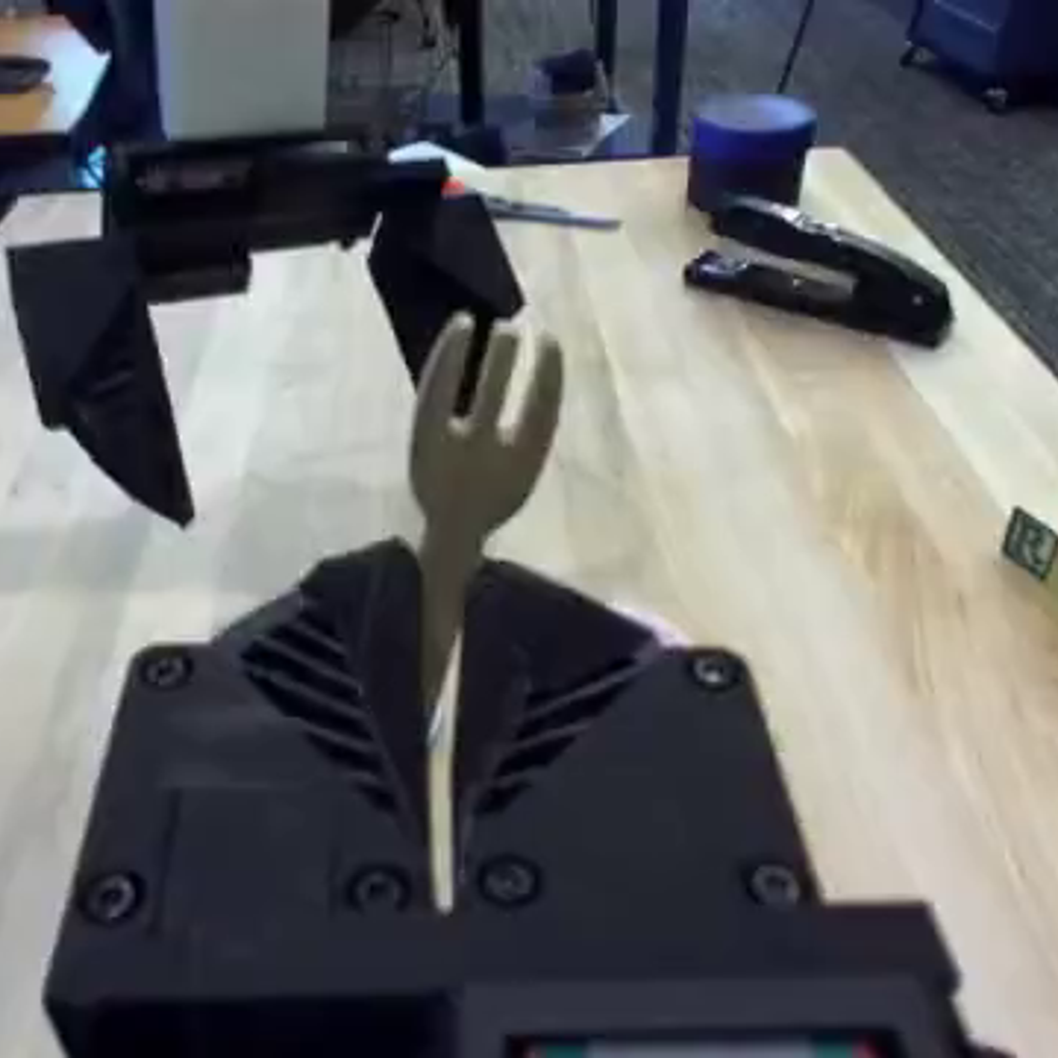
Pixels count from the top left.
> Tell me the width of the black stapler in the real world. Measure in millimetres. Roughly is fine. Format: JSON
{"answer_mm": 59}
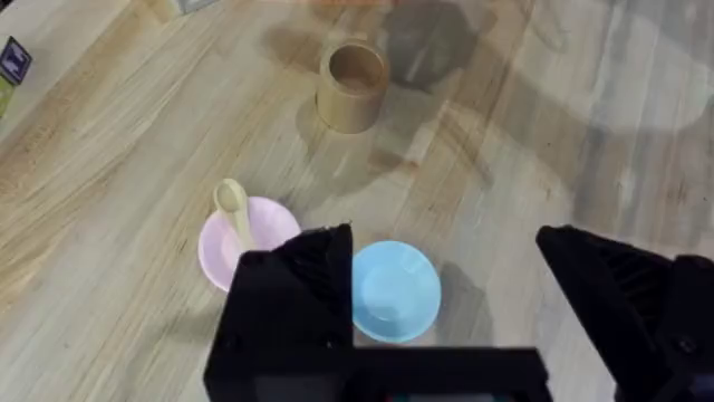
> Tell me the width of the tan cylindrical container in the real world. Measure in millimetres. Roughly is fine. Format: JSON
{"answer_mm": 54}
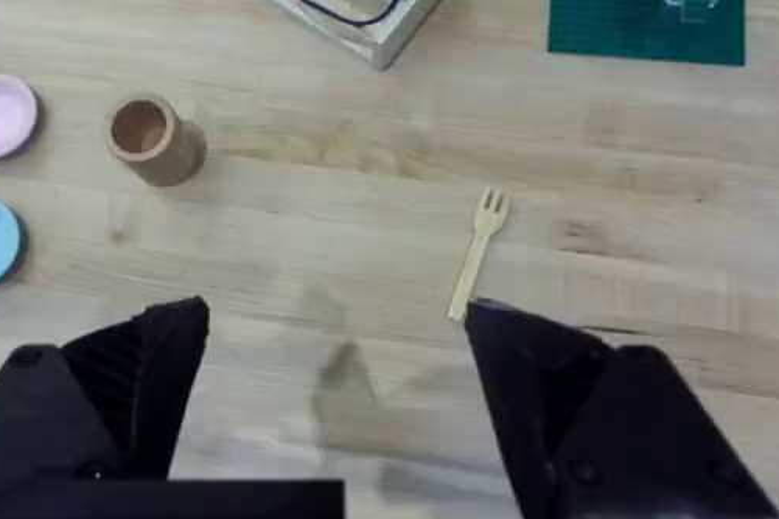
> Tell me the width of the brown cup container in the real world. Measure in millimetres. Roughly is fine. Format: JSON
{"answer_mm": 54}
